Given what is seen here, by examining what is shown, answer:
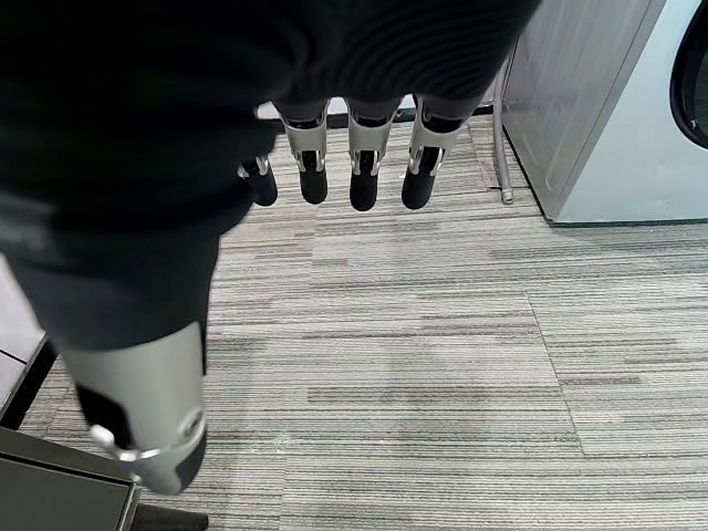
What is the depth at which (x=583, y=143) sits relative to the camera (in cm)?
65.0

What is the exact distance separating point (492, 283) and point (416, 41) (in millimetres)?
713

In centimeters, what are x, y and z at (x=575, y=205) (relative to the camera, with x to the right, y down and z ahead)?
(49.3, -16.0, 72.7)

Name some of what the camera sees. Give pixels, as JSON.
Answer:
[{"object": "white appliance", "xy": [621, 112]}]

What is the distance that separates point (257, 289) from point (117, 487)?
1.655 feet

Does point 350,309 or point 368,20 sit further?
point 350,309

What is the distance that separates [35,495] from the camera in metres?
0.253

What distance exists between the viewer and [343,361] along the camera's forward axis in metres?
0.661

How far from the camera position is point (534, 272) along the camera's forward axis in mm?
714

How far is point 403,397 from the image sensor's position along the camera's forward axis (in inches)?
23.70

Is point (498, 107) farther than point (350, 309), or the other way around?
point (498, 107)

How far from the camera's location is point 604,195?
70.1cm

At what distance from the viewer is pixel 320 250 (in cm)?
84.1

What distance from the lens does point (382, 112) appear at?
12.6 cm

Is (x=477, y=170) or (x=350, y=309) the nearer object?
(x=350, y=309)

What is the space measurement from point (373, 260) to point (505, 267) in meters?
0.276

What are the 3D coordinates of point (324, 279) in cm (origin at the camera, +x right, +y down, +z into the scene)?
(-2.8, -0.7, 78.7)

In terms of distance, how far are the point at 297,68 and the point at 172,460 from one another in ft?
0.307
